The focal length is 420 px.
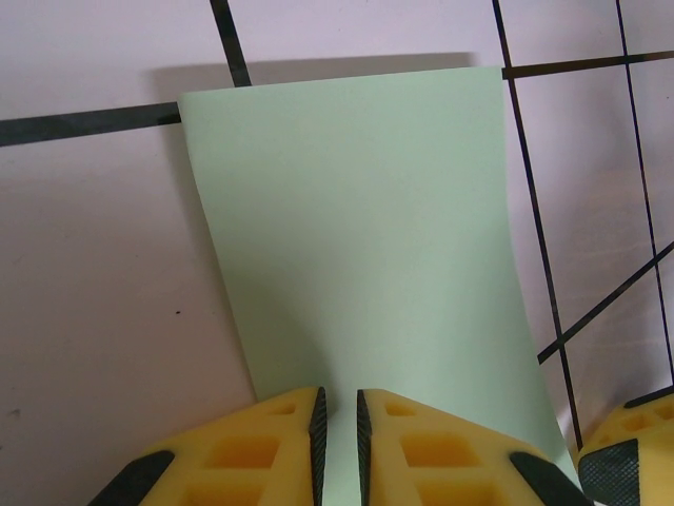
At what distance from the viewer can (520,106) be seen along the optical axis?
14.5 cm

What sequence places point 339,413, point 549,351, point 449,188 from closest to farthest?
point 339,413
point 449,188
point 549,351

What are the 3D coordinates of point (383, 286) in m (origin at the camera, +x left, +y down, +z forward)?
(-0.013, 0.008, 0.107)

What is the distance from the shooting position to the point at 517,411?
0.460 ft

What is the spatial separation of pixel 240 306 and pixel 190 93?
0.142 feet

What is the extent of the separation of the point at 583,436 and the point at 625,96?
0.155 metres

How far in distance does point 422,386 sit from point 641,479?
0.335 feet

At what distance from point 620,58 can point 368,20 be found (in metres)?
0.154

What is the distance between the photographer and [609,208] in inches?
7.19

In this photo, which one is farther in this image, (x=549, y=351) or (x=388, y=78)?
(x=549, y=351)

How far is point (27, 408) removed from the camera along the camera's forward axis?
2.60 inches

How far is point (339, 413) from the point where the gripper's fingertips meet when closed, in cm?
0.7

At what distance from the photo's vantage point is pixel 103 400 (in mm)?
72

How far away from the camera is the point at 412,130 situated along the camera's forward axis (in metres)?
0.113

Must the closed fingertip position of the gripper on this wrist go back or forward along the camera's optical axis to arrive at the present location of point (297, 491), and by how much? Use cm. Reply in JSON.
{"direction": "back", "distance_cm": 3.7}

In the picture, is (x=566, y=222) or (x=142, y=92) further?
(x=566, y=222)

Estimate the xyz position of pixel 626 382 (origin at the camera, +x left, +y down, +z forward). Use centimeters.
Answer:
(-13.3, 5.8, 18.9)

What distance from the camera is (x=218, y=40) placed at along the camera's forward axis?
0.085m

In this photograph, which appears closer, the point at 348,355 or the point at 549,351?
the point at 348,355

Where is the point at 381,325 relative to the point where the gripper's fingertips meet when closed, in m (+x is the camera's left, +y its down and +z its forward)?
(-0.011, -0.016, 0.014)

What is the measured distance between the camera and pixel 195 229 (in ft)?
0.267

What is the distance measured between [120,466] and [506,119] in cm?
14.3

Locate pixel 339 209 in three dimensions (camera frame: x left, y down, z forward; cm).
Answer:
(-0.1, -1.1, 9.9)

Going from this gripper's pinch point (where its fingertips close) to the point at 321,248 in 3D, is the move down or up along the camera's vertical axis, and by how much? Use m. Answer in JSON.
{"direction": "up", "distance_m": 0.036}

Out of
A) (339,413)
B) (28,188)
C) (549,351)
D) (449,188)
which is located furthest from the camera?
(549,351)

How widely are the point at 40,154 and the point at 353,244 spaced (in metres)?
0.064

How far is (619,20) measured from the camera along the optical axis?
0.633ft
